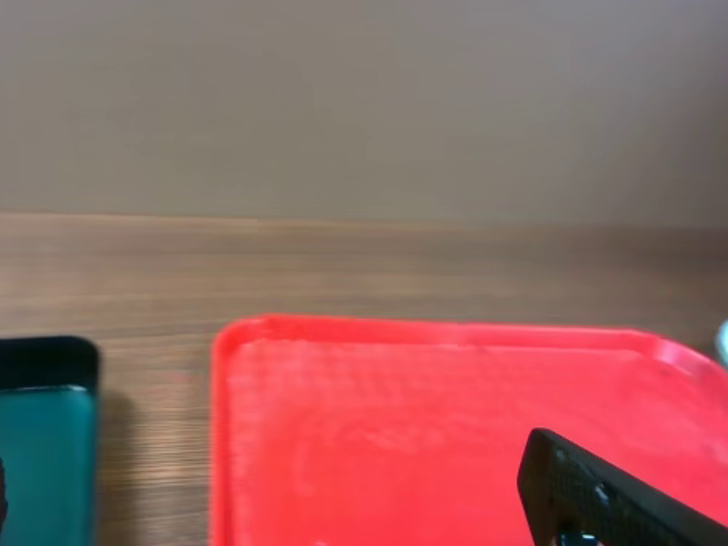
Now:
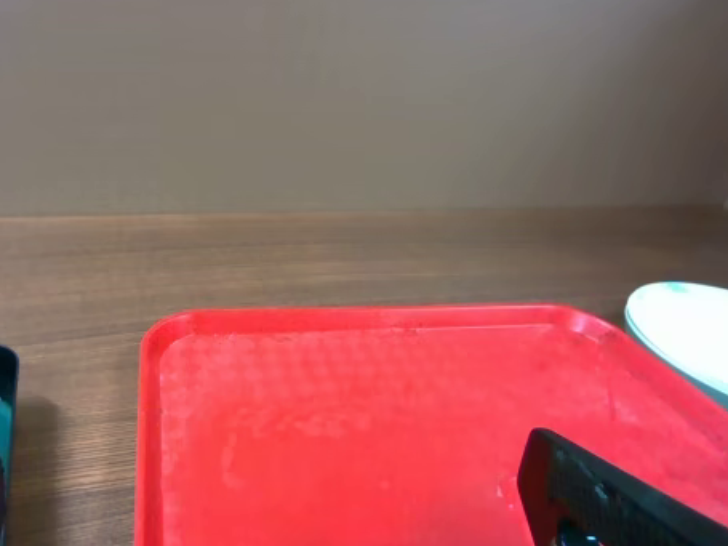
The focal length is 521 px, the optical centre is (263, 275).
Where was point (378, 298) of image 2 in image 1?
[450, 313]
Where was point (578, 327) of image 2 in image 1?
[666, 357]
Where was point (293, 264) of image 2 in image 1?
[363, 275]
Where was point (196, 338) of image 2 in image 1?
[267, 343]
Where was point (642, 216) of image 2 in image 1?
out of view
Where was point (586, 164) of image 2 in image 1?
[678, 183]
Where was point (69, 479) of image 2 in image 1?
[145, 472]
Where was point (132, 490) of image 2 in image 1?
[205, 489]
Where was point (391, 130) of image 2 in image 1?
[468, 142]
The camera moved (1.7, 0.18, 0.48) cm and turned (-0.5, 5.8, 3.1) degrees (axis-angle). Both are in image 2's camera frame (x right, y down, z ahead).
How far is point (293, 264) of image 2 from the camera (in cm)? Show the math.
Same point in image 1: (363, 275)
Lens distortion: small
With the camera's turn undone = (363, 275) rotated by (0.5, -5.8, -3.1) degrees = (309, 267)
Disparity in x = 309 - 293 = 16 px
Pixels from centre = 309 - 263 = 46 px
Depth = (focal length * move right - pixels from centre * move ahead) / disparity = (521 * 1.7 - 46 * 0.48) / 16 = (885.7 - 22.08) / 16 = 863.62 / 16 = 54.0 cm
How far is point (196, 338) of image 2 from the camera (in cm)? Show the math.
Same point in image 1: (267, 343)
Lens distortion: small
With the camera's turn undone = (267, 343) rotated by (0.5, -5.8, -3.1) degrees = (218, 340)
Disparity in x = 218 - 196 = 22 px
Pixels from centre = 218 - 263 = -45 px
Depth = (focal length * move right - pixels from centre * move ahead) / disparity = (521 * 1.7 - (-45) * 0.48) / 22 = (885.7 - (-21.6)) / 22 = 907.3 / 22 = 41.2 cm
